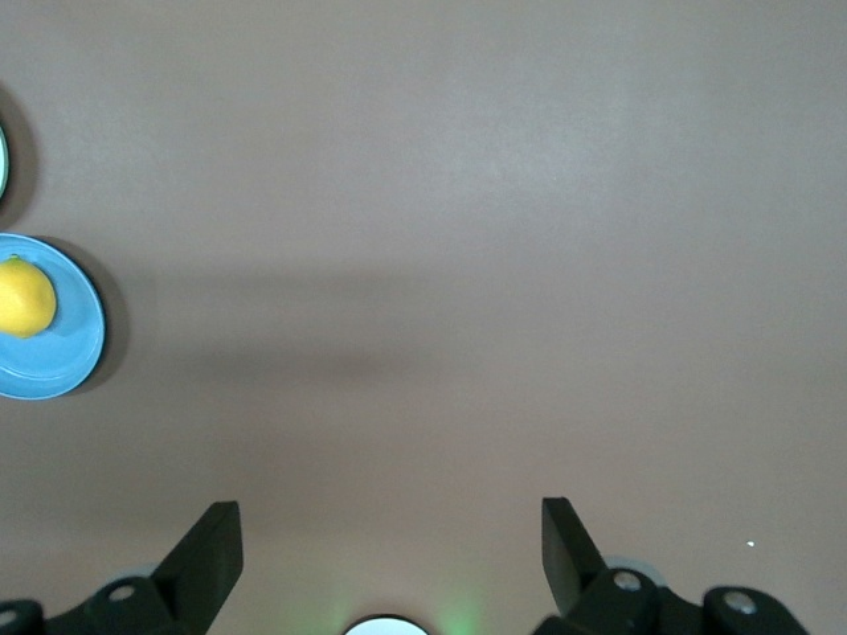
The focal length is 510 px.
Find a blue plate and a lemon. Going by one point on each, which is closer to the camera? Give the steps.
Blue plate: pixel (43, 367), depth ~ 61.9 cm
Lemon: pixel (28, 296), depth ~ 55.2 cm
Compare the depths: 55.2 < 61.9
Closer to the camera: lemon
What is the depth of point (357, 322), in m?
0.609
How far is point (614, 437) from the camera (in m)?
0.633
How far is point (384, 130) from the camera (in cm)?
56.0
